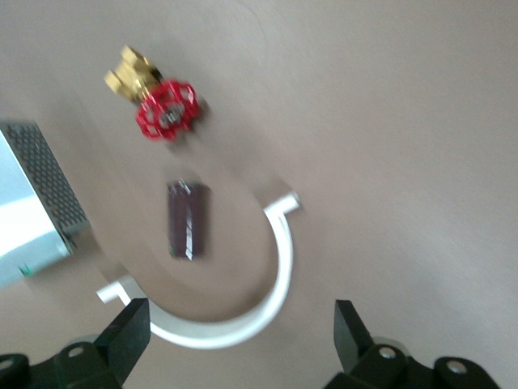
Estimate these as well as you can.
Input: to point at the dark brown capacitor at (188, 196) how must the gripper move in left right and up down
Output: left by 4.9 centimetres, then up by 5.5 centimetres
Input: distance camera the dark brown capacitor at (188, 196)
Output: 25.5 centimetres
